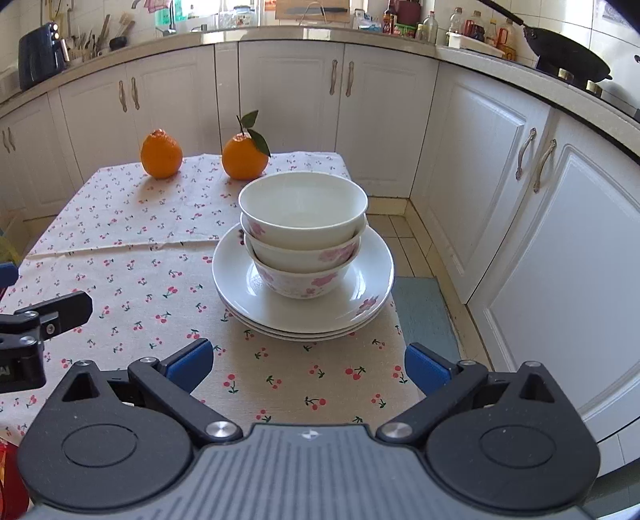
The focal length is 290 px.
The estimated depth of the point at (495, 169) from the camera is 26.6 inches.
The photo places the point at (411, 439) at a depth of 2.1 inches.
The estimated depth of the point at (245, 182) from the camera is 19.4 inches.
Of the point at (133, 168) and the point at (134, 260), the one in front from the camera's view is the point at (134, 260).
In this image, the depth of the point at (477, 92) is roughly 26.7 inches.
The point at (120, 59) appears at a camera distance of 28.3 inches.
